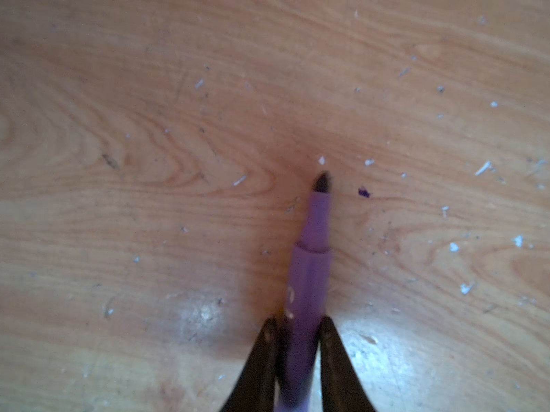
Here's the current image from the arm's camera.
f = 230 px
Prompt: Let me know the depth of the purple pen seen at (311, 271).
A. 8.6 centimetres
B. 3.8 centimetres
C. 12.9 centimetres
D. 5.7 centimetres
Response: A

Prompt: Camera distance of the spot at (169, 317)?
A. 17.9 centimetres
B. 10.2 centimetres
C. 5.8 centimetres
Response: B

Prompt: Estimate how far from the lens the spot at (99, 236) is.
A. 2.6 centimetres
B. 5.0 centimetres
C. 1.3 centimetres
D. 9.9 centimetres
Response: D

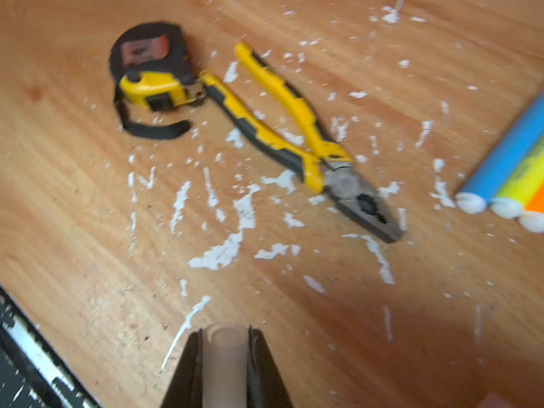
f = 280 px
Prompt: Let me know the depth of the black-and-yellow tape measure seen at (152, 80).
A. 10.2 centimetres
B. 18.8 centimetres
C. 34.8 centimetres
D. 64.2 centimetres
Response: B

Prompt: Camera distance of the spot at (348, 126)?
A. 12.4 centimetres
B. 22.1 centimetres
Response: B

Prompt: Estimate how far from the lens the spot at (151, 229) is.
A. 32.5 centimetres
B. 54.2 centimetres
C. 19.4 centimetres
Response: C

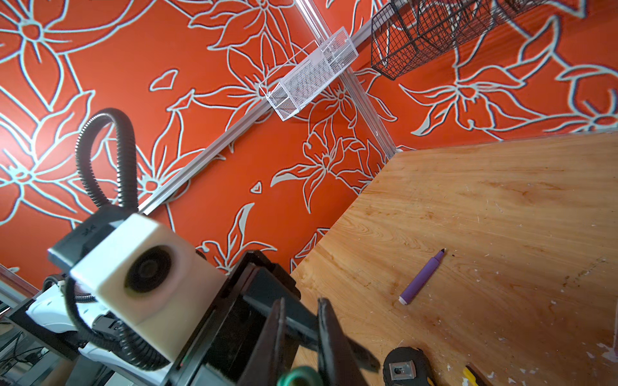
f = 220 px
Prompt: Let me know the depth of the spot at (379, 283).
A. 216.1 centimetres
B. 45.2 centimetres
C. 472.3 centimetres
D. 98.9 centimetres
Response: B

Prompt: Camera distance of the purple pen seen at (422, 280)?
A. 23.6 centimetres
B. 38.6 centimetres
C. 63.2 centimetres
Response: B

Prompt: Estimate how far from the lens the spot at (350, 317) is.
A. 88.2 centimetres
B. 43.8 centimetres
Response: B

